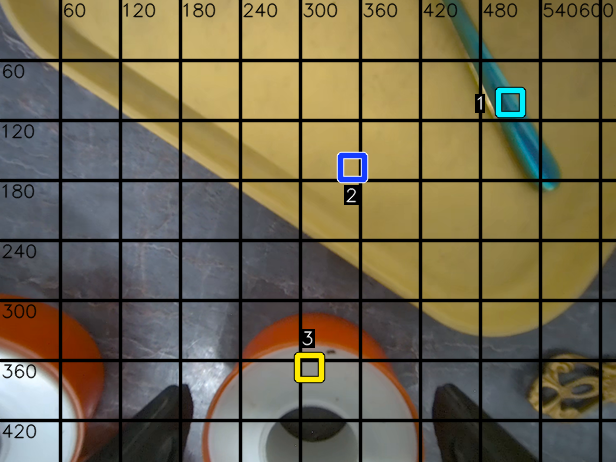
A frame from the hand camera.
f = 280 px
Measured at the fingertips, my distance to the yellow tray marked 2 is 0.078 metres.
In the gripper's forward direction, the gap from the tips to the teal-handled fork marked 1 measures 0.044 metres.
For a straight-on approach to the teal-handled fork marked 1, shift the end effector 0.068 metres right and 0.085 metres up.
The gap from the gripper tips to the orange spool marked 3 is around 0.014 metres.
